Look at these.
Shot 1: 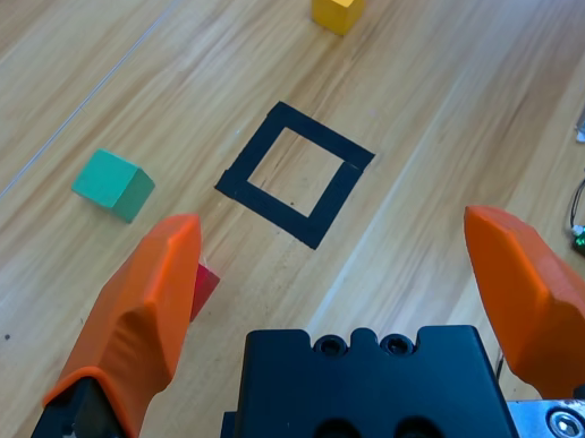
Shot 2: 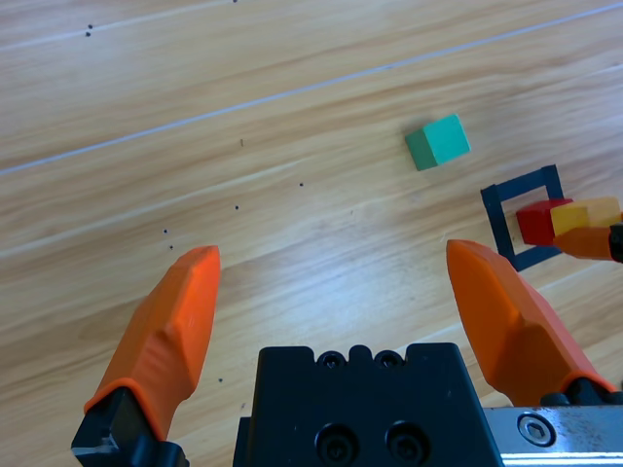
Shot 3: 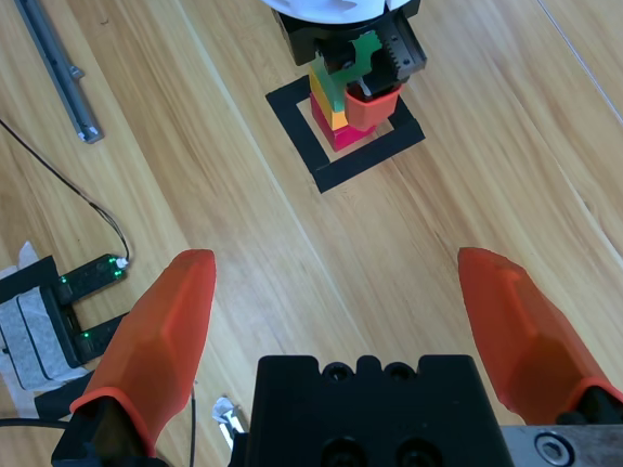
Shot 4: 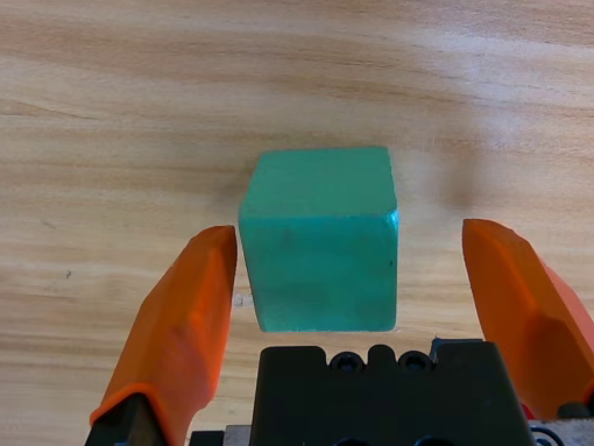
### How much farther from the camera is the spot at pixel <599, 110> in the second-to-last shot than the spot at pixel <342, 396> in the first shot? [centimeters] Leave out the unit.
28.9

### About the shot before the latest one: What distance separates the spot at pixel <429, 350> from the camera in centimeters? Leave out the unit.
33.9

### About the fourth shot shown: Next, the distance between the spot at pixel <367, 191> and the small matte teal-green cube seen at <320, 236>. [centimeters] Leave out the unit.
1.8

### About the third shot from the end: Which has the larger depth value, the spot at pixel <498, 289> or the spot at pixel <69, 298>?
spot at pixel <69, 298>

